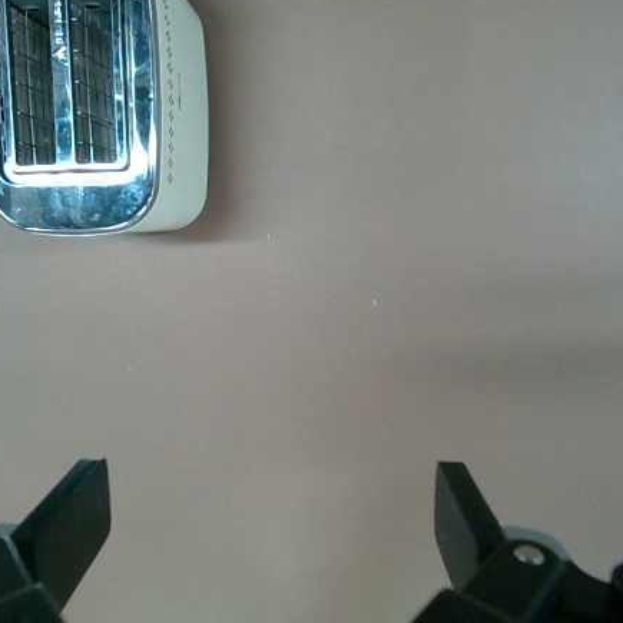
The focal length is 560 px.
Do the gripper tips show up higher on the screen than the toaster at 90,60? No.
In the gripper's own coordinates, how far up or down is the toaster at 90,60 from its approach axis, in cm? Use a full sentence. The up/down offset of the toaster at 90,60 from the tool axis, in the tool frame, is 23cm up.
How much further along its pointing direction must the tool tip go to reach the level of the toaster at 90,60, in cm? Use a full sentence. Measured along the approach axis, the fingertips are short of the toaster at 90,60 by 34cm.
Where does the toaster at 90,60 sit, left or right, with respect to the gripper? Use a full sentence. To grasp the toaster at 90,60, the jaws have to slide left.
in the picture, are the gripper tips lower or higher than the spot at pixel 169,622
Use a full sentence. In the picture, the gripper tips appear higher than the spot at pixel 169,622.
